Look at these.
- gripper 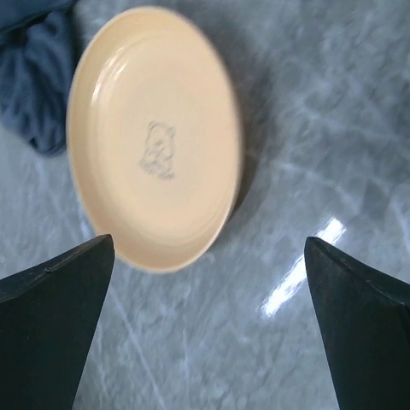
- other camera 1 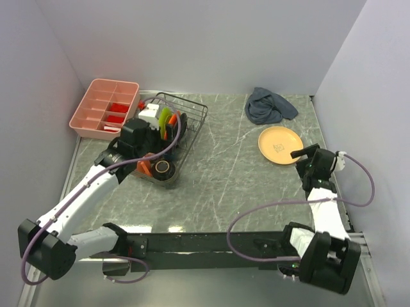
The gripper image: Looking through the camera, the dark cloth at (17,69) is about 34.4 centimetres away.
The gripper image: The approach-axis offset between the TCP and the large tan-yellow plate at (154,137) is 13.9 centimetres.
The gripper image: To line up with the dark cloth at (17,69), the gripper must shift left.
